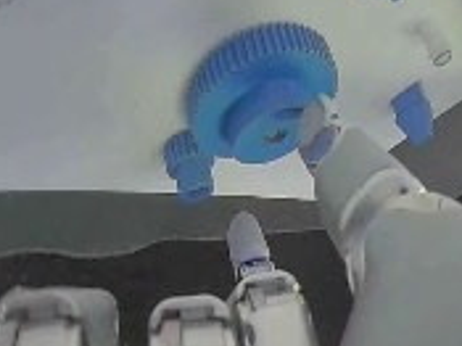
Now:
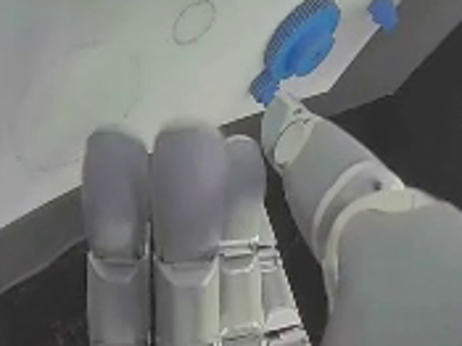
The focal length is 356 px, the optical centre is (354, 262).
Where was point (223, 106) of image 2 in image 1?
[115, 164]
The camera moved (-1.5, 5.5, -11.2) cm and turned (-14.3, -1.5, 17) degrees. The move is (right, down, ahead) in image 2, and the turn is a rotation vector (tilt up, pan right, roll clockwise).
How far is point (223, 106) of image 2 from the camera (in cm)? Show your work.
Match in image 1: (115, 164)
Lens distortion: too large to triangulate
Depth ≈ 23.7 cm
